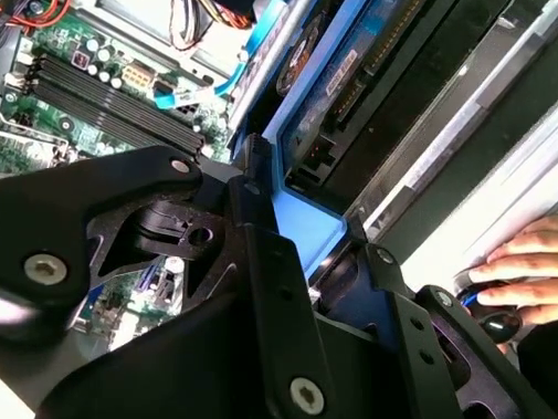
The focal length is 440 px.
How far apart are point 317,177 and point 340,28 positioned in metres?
0.05

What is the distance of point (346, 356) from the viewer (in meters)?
0.09

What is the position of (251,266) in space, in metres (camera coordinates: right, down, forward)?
(-0.005, 0.011, 0.085)

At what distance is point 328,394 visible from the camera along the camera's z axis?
67 mm

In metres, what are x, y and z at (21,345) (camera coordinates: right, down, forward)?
(-0.039, 0.021, 0.064)

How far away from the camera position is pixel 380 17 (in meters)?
0.13

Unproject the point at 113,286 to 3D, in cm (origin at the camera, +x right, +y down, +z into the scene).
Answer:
(-16.4, 7.7, 42.6)

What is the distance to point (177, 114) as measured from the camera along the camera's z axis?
1.088 ft

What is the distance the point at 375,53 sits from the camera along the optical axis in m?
0.13

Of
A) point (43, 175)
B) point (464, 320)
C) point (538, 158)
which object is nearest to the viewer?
point (43, 175)

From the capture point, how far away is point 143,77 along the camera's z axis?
30.9 cm

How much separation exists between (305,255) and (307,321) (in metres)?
0.06

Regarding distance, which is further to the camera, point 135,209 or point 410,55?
point 410,55

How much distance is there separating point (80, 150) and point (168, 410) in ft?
1.09

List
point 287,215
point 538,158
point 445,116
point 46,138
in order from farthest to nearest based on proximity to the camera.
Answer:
point 538,158 → point 46,138 → point 445,116 → point 287,215

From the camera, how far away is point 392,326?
94 millimetres

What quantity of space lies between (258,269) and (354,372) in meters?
0.03

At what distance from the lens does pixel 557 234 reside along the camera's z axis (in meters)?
0.40

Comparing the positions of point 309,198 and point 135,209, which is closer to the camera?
point 135,209

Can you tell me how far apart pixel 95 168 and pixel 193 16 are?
22.6 cm

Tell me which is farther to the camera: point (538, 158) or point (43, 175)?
point (538, 158)

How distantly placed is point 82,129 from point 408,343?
0.32m

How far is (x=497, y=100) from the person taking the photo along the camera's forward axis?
0.578 feet
